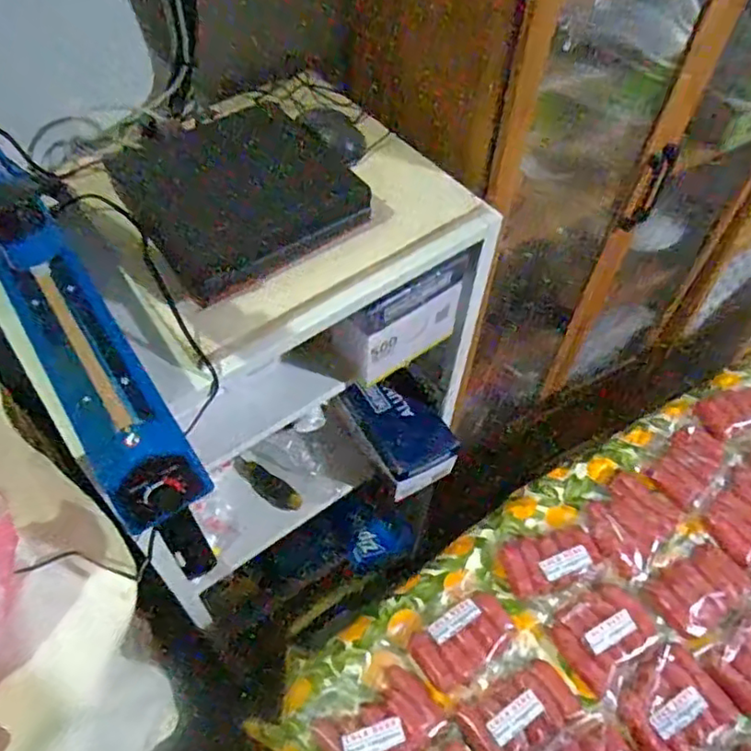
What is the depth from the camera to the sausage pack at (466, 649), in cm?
77.4
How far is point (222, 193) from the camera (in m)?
0.65
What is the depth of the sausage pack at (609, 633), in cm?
78.7
